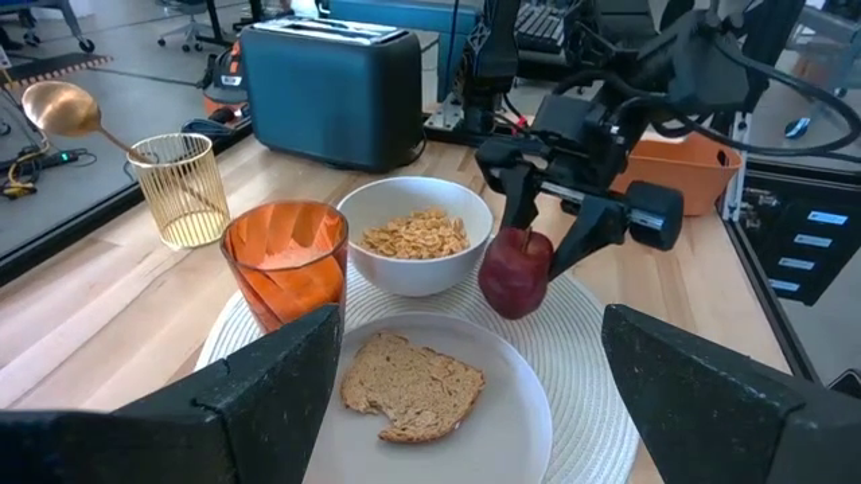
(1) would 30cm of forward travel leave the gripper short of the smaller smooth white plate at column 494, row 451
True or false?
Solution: false
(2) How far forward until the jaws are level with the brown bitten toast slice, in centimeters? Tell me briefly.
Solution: About 17.9cm along the axis.
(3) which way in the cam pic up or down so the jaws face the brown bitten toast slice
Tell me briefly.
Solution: Down, in its own frame.
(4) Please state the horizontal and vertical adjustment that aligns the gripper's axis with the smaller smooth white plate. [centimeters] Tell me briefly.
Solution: Slide 3.1cm to the right and 17.9cm down.
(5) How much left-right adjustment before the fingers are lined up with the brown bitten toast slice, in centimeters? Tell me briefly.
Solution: Estimate: 3.0cm to the left.
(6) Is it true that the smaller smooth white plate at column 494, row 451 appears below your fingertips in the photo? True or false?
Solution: True.
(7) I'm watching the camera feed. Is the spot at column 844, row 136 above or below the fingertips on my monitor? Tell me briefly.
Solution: The spot at column 844, row 136 appears above the fingertips in the photo.
